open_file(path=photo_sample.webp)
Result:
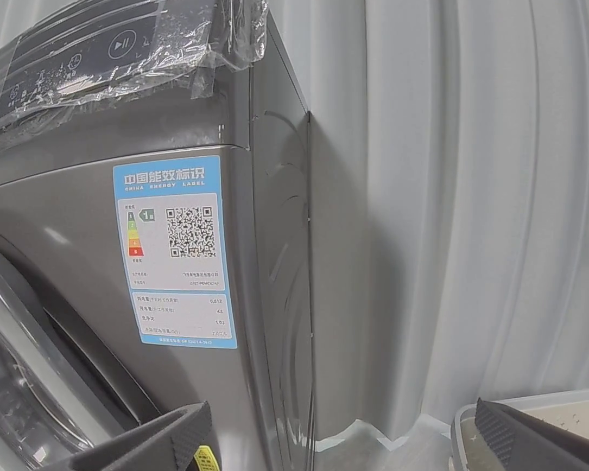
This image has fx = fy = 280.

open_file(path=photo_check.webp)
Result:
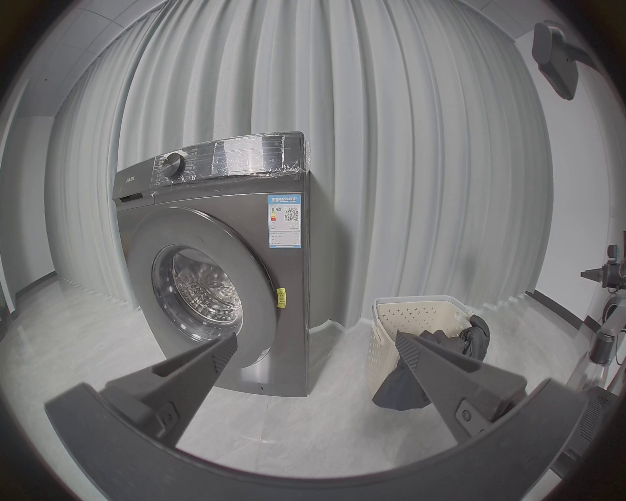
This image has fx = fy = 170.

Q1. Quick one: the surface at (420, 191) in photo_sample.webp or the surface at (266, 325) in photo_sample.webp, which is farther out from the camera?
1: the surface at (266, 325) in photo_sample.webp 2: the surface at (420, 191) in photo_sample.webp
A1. 2: the surface at (420, 191) in photo_sample.webp

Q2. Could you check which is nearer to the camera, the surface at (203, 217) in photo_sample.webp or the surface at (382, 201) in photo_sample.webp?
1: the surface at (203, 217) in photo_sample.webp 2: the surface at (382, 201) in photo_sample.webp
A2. 1: the surface at (203, 217) in photo_sample.webp

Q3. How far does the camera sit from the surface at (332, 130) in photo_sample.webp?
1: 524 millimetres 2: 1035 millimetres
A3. 1: 524 millimetres

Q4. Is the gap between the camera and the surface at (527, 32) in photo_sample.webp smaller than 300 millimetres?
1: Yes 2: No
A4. 2: No

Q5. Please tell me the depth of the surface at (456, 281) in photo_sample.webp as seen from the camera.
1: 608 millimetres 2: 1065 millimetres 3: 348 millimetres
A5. 1: 608 millimetres

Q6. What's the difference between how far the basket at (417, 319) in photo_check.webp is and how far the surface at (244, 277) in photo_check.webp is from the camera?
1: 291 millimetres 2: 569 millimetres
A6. 1: 291 millimetres

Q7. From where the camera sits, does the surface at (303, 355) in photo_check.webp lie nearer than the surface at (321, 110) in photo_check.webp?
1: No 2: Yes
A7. 2: Yes

